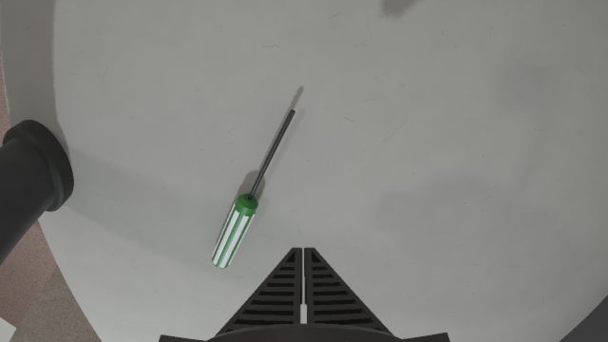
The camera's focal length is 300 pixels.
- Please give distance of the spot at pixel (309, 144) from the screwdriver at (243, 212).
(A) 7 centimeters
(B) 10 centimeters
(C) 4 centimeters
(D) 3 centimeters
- A
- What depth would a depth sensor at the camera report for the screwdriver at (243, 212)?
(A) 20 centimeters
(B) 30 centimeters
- A
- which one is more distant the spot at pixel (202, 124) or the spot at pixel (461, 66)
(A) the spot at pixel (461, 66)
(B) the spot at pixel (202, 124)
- B
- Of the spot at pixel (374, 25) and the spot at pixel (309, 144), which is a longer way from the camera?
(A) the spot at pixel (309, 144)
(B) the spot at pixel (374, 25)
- A
